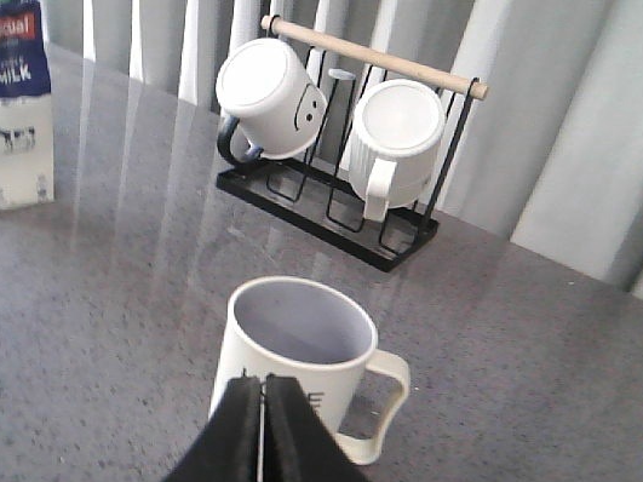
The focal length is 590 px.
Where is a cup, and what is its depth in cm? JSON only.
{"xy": [294, 327], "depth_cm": 36.9}
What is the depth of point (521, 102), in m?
0.671
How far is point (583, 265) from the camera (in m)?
0.668
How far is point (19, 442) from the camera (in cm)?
33.6
